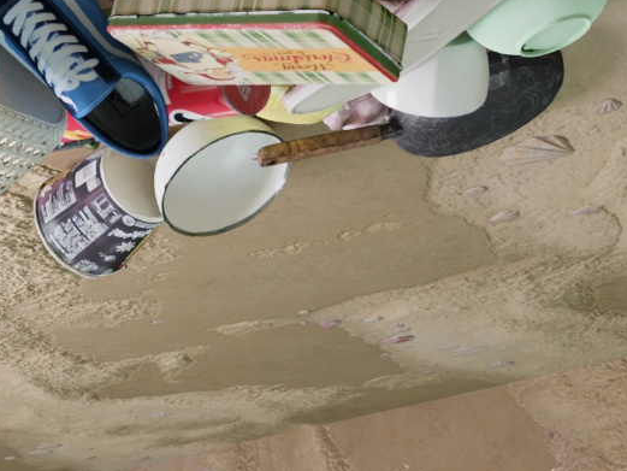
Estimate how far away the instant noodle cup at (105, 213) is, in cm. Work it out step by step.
Edge pixels: (33, 216), (162, 217)
Physical span parallel to the image plane ≈ 14.4 cm
Span in pixels = √((162 − 33)² + (217 − 216)²) = 129 px
Focal length ≈ 1100 px
Distance from the camera = focal length × physical span ÷ span in pixels = 1100 × 14.4 ÷ 129 = 122.8 cm
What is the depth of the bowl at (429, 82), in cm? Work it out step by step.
Edge pixels: (390, 108), (486, 49)
Physical span parallel to the image plane ≈ 10.5 cm
Span in pixels = √((486 − 390)² + (108 − 49)²) = 113 px
Distance from the camera = focal length × physical span ÷ span in pixels = 1100 × 10.5 ÷ 113 = 102.2 cm
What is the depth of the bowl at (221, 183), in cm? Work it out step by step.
Edge pixels: (153, 173), (288, 173)
Physical span parallel to the image plane ≈ 14.6 cm
Span in pixels = 288 − 153 = 135 px
Distance from the camera = focal length × physical span ÷ span in pixels = 1100 × 14.6 ÷ 135 = 119.0 cm
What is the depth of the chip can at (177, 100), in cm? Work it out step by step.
Edge pixels: (66, 122), (270, 87)
Physical span parallel to the image plane ≈ 18.8 cm
Span in pixels = √((270 − 66)² + (122 − 87)²) = 207 px
Distance from the camera = focal length × physical span ÷ span in pixels = 1100 × 18.8 ÷ 207 = 99.9 cm
